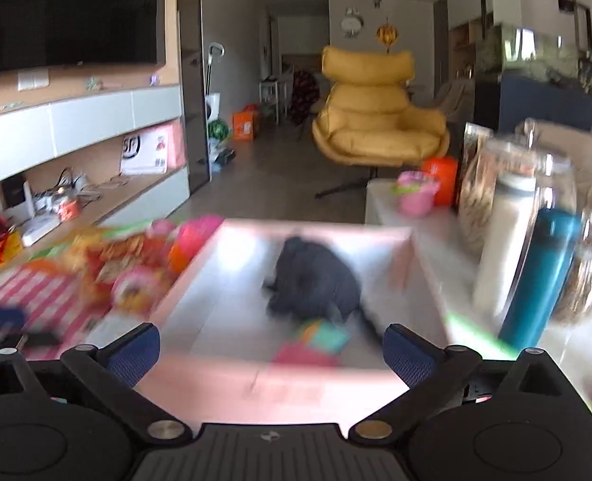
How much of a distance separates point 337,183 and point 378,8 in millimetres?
3806

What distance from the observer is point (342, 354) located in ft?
0.886

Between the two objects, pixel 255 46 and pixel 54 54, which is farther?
pixel 255 46

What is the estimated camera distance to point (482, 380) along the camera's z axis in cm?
7.7

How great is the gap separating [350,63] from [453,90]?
228.5 cm

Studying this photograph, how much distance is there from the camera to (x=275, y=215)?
6.544 ft

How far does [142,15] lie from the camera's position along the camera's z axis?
1.535 metres

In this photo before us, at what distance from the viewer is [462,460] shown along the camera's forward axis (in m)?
0.044

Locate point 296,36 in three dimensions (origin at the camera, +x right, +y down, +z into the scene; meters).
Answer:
(0.057, -3.442, 5.225)

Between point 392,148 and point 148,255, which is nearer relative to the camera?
point 148,255

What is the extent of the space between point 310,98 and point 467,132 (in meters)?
3.269

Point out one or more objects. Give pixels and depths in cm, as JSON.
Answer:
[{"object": "teal bottle", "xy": [544, 273], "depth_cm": 35.5}, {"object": "colourful toy", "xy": [313, 340], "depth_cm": 25.0}, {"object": "low white table", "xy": [388, 202], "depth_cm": 98.9}, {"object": "black plush", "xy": [313, 282], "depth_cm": 27.2}, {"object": "pink cardboard box", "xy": [218, 378], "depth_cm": 18.3}]

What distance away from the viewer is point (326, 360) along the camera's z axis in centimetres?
23.5

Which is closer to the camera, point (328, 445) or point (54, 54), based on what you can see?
point (328, 445)

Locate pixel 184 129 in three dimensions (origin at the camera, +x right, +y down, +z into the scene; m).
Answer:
(-0.690, -0.698, 2.048)

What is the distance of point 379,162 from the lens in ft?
5.794

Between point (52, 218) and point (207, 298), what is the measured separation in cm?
125.2

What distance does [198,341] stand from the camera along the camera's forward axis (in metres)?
0.283
